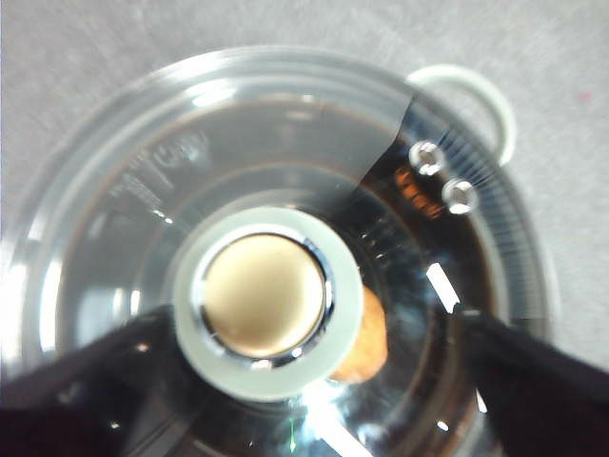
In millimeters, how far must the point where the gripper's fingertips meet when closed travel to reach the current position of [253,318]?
20

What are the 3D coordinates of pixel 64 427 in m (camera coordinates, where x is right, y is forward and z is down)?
(-0.048, 0.084, 0.039)

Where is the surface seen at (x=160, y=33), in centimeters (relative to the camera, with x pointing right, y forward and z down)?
(-13.2, 38.0, -17.1)

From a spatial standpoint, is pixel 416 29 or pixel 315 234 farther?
pixel 416 29

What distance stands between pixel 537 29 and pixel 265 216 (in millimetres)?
365

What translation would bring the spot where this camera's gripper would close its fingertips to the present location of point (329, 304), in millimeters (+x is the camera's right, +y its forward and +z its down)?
(6, 14, -1)

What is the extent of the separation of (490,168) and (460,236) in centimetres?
3.7

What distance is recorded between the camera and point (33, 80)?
0.37 meters

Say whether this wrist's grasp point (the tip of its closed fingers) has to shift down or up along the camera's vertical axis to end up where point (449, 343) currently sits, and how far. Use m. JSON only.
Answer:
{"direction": "down", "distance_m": 0.036}

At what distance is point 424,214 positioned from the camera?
0.778 ft

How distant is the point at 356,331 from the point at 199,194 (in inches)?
5.98

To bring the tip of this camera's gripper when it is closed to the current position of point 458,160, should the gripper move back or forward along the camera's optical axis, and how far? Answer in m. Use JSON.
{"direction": "forward", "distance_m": 0.080}

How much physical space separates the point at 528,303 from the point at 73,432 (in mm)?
186

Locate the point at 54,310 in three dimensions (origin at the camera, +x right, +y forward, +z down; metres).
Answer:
(-0.122, 0.206, 0.039)

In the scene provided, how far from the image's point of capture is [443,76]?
9.40 inches

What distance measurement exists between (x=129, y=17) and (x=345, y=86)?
0.27m

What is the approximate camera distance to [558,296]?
0.34 meters

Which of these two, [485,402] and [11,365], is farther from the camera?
[11,365]

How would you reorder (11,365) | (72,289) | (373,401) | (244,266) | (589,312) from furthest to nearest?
(589,312), (373,401), (72,289), (11,365), (244,266)

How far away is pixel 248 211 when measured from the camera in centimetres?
15.7

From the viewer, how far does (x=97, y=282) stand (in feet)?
0.75

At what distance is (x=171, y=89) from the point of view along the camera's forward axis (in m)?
0.21

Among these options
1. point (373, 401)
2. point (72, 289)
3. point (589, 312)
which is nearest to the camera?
point (72, 289)

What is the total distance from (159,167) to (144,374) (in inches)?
5.70

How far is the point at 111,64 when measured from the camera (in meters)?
0.38

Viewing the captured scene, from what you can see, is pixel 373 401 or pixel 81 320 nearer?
pixel 81 320

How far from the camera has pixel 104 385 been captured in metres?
0.10
